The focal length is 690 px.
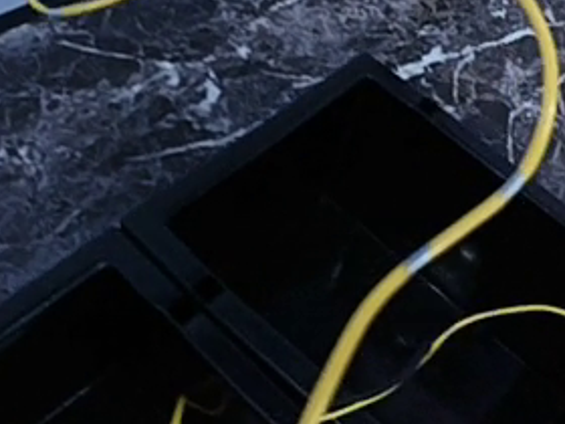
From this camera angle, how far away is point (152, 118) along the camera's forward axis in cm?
32.9

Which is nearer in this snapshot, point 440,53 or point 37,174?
point 37,174

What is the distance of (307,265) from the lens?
294mm

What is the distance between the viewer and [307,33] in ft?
1.255

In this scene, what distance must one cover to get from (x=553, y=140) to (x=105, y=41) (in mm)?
252

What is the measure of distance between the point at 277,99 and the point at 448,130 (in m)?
0.126

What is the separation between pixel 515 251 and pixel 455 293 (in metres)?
0.047

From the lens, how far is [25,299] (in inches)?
7.19

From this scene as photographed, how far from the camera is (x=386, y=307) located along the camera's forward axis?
288 mm

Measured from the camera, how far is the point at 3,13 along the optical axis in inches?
14.99

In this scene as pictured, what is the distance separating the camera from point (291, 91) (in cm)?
35.4

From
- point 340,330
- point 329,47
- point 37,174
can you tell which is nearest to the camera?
point 340,330

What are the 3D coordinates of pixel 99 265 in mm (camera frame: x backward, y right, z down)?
(-192, -52, 16)

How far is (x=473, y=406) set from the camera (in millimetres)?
269

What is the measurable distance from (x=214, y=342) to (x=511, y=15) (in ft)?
1.108

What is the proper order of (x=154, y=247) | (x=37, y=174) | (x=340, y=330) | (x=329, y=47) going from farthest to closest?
1. (x=329, y=47)
2. (x=37, y=174)
3. (x=340, y=330)
4. (x=154, y=247)

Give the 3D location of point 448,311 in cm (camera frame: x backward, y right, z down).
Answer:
(-29.2, 7.2, 4.4)

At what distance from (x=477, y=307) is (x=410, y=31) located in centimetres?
18.5

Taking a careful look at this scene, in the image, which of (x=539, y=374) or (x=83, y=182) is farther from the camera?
(x=83, y=182)

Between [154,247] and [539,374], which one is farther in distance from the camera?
[539,374]

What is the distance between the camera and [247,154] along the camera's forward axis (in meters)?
0.225

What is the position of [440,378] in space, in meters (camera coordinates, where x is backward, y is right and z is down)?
(-0.274, 0.065, 0.068)

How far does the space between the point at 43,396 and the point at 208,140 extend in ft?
0.498
